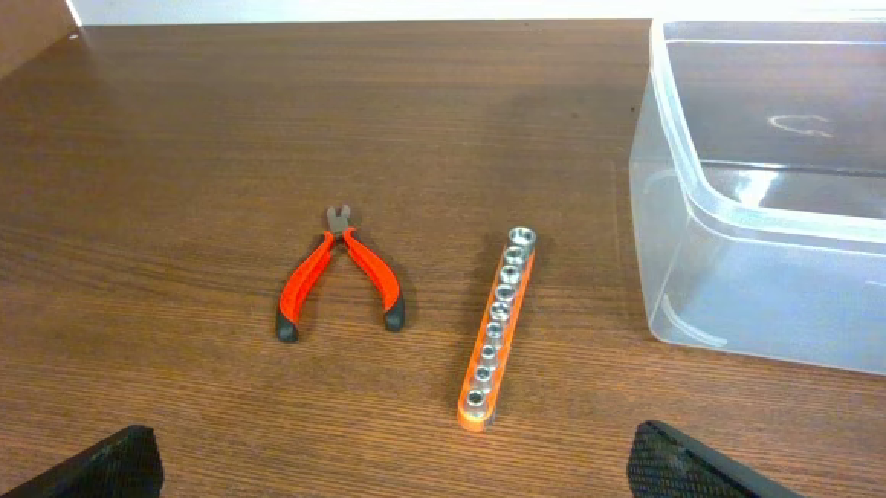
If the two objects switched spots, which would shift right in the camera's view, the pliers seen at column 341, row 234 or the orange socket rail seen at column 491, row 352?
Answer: the pliers
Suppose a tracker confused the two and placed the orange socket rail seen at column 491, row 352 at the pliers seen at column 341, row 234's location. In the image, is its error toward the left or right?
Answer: left
